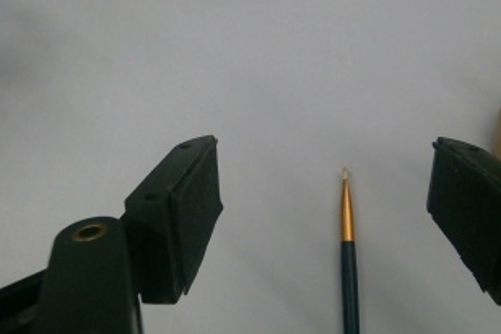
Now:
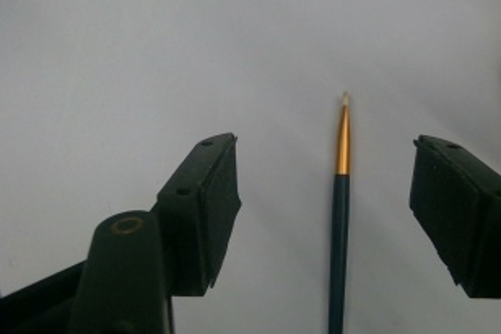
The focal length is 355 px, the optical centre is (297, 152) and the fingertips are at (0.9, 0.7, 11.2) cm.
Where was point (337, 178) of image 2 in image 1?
[343, 245]
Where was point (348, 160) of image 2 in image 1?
[352, 228]
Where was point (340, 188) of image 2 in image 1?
[347, 254]
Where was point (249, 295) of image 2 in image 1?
out of view
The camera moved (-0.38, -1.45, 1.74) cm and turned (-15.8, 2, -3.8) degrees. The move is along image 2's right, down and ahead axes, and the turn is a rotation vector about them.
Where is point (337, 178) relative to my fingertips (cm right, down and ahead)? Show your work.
Same point in image 1: (343, 245)
Lens distortion: small
Without the rotation = (343, 245) rotated by (15.8, -2, 3.8) degrees = (326, 147)
Parallax in y = 147 - 178 = -31 px
Pixels from centre = 147 - 152 = -5 px
Depth = (focal length * move down - pixels from centre * move ahead) / parallax = (355 * (-1.45) - (-5) * 1.74) / (-31) = (-514.75 - (-8.7)) / (-31) = -506.05 / (-31) = 16.3 cm
Right of the camera = (x - centre x) * depth / focal length = (337 - 297) * 16.3 / 355 = 1.8 cm
Down from the camera = (y - centre y) * depth / focal length = (178 - 152) * 16.3 / 355 = 1.2 cm
Offset = (right, down, depth) - fingertips = (1.8, 1.2, 16.3) - (0.9, 0.7, 11.2) = (0.9, 0.5, 5.1) cm
Between the fingers? no
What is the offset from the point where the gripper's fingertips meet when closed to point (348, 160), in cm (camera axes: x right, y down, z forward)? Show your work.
Same point in image 1: (352, 228)
Lens distortion: small
Without the rotation = (352, 228) rotated by (15.8, -2, 3.8) degrees = (336, 132)
Parallax in y = 132 - 160 = -28 px
Pixels from centre = 132 - 152 = -20 px
Depth = (focal length * move down - pixels from centre * move ahead) / parallax = (355 * (-1.45) - (-20) * 1.74) / (-28) = (-514.75 - (-34.8)) / (-28) = -479.95 / (-28) = 17.1 cm
Right of the camera = (x - centre x) * depth / focal length = (348 - 297) * 17.1 / 355 = 2.5 cm
Down from the camera = (y - centre y) * depth / focal length = (160 - 152) * 17.1 / 355 = 0.4 cm
Offset = (right, down, depth) - fingertips = (2.5, 0.4, 17.1) - (0.9, 0.7, 11.2) = (1.6, -0.3, 5.9) cm
Between the fingers? no
